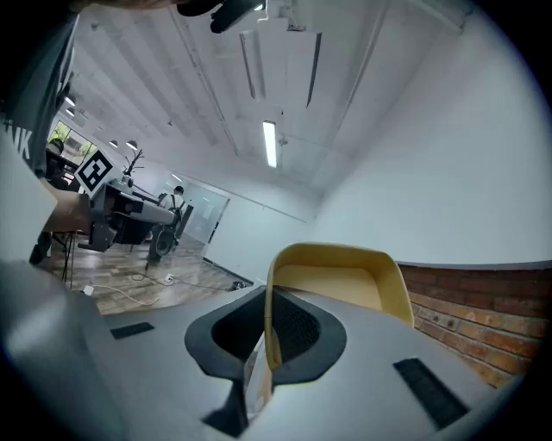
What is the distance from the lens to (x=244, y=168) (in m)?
3.760

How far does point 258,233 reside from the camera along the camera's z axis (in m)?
3.403

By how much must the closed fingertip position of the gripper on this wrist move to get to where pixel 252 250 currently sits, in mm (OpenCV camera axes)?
(-567, 726, 3223)

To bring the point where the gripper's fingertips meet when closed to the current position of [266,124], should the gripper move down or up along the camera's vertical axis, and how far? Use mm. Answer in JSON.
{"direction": "up", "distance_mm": 1577}

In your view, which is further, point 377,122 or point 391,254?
point 377,122

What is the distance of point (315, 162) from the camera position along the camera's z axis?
2.649 metres

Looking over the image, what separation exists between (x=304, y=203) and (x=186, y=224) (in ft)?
12.014

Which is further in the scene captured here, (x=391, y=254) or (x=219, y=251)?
(x=219, y=251)

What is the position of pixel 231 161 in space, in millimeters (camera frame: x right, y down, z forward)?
(-1353, -1877, 3821)

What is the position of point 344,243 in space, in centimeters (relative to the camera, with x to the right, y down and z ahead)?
(79.7, 26.0, 136.2)

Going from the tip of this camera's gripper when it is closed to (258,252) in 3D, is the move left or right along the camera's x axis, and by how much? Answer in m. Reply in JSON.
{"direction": "left", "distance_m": 0.406}

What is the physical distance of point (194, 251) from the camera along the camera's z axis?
11.708 ft

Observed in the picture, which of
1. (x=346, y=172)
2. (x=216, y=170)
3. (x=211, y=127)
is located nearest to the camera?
(x=346, y=172)

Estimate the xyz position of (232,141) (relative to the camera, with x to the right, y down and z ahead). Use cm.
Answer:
(-118.5, -224.4, 328.0)

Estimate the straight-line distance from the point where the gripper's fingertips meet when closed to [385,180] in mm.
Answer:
1362

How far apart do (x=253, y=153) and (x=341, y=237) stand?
11.019ft

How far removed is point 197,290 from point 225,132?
3663 millimetres

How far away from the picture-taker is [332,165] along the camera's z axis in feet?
8.032

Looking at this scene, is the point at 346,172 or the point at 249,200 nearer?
the point at 346,172

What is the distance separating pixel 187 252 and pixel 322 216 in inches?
145.39

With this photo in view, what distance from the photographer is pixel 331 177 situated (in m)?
2.770

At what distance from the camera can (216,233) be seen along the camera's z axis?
3481 millimetres

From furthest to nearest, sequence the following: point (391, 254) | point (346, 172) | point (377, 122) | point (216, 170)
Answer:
point (216, 170), point (346, 172), point (377, 122), point (391, 254)

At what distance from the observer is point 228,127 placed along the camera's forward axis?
9.230ft

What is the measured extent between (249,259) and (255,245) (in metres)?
0.395

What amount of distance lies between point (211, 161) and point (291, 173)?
8.723 feet

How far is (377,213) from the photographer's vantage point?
937 mm
